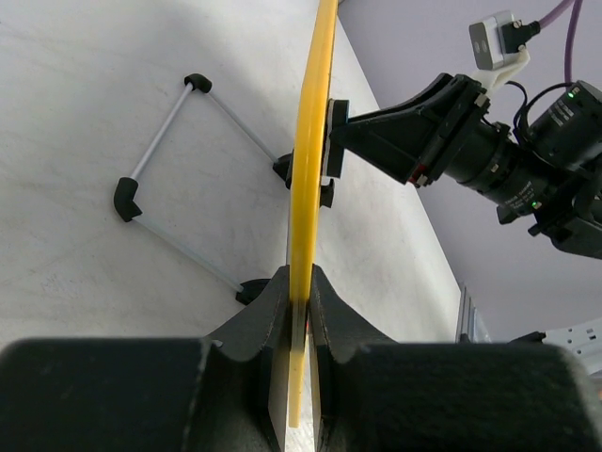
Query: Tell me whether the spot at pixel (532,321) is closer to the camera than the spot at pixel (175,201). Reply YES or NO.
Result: NO
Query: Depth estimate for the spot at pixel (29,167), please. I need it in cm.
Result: 18.0
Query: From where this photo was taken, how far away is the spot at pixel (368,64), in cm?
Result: 83.8
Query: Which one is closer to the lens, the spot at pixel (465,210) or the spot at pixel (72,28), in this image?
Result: spot at pixel (72,28)
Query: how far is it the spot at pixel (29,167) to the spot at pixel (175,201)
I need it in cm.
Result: 8.5
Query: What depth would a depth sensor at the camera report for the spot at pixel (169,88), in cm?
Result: 28.0
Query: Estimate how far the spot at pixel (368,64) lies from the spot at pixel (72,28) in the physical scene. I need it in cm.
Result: 72.3
